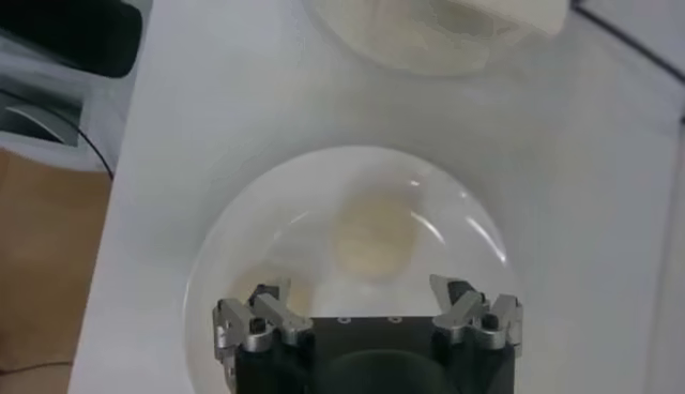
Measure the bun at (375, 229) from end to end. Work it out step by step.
Actual span ≈ 8.9 cm
Edge pixels: (365, 278), (384, 190)
Span in pixels = √((384 - 365)² + (278 - 190)²) = 90 px
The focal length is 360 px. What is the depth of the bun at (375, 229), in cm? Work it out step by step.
Distance from the camera = focal length × actual span / span in pixels = 360 × 8.9 / 90 = 35.6 cm
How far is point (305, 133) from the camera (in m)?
0.347
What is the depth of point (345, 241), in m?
0.345
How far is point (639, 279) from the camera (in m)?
0.397
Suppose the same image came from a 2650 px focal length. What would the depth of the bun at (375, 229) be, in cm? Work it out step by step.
Distance from the camera = focal length × actual span / span in pixels = 2650 × 8.9 / 90 = 262.1 cm
